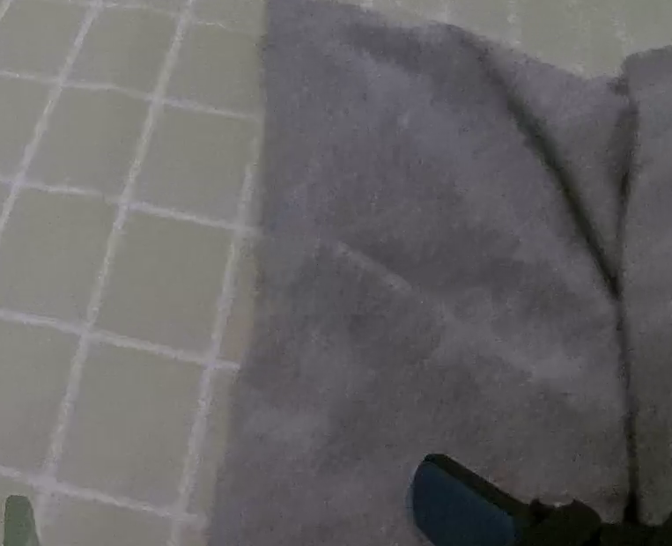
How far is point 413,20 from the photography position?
0.921 feet

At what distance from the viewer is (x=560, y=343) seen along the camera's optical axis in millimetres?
214

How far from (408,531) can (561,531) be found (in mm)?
96

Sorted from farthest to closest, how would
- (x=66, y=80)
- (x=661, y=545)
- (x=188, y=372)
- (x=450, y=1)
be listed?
1. (x=450, y=1)
2. (x=66, y=80)
3. (x=188, y=372)
4. (x=661, y=545)

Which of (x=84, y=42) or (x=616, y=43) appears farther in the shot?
(x=616, y=43)

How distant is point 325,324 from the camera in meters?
0.193

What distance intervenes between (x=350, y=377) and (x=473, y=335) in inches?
1.70

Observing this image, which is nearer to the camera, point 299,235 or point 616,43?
point 299,235

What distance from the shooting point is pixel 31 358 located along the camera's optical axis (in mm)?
169

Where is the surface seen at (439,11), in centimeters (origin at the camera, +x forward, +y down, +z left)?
(29.0, -12.2, -5.3)

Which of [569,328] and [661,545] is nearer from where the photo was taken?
[661,545]

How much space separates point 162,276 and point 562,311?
0.135 metres

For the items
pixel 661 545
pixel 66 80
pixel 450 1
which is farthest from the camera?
pixel 450 1

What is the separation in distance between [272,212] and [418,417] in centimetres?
7.9

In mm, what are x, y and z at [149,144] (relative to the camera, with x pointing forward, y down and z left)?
(211, -44, 62)

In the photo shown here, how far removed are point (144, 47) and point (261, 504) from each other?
16.9cm

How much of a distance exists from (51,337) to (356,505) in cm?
10.0

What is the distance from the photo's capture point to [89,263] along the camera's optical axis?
18.7 centimetres

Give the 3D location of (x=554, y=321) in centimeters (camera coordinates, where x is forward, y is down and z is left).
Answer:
(21.6, 1.6, -7.6)

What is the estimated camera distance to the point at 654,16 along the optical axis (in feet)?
1.190

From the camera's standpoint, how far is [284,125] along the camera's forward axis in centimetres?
22.2

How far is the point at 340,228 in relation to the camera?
8.02 inches

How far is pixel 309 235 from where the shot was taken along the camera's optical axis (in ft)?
0.660
